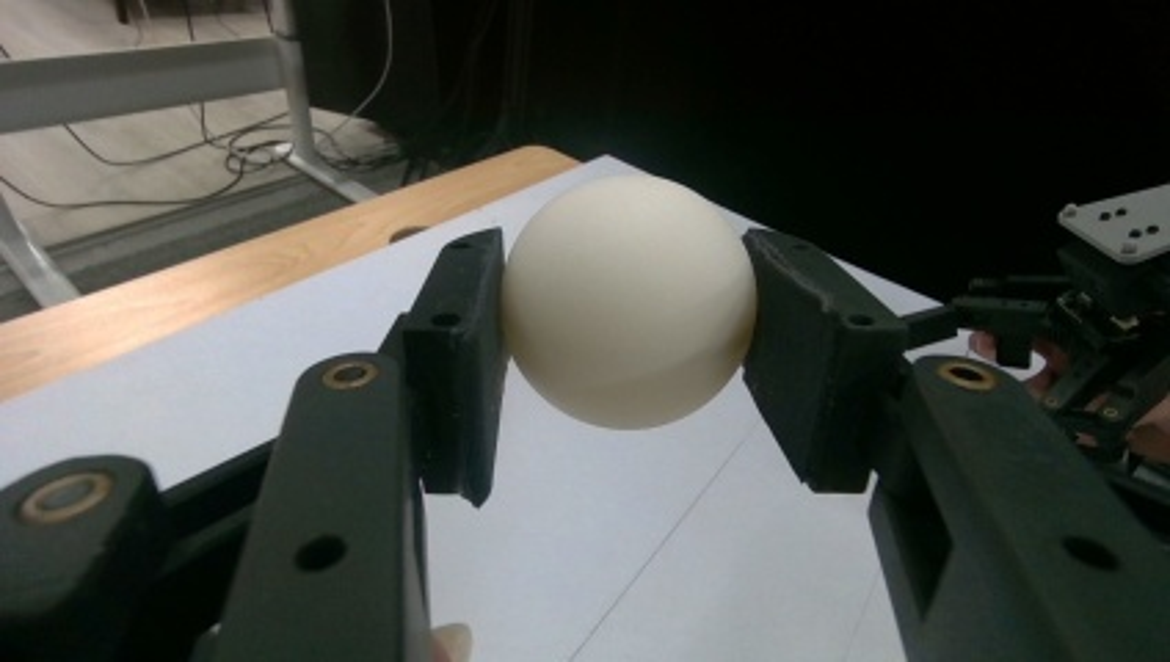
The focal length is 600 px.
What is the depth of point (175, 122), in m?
2.19
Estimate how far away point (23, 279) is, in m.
1.36
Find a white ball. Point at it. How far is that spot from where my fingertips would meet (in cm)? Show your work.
Where the fingertips would meet: at (611, 305), depth: about 10.8 cm
White ball: at (627, 271), depth: about 10.0 cm
Forward = object depth - fingertip depth = 10.0 - 10.8 = -0.8 cm
Right of the fingertips: about 0.2 cm
Down from the fingertips: about -0.5 cm
Total distance = sqrt(forward^2 + right^2 + down^2) = sqrt((-0.8)^2 + 0.2^2 + (-0.5)^2) = 1.0 cm
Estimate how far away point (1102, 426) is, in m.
0.29
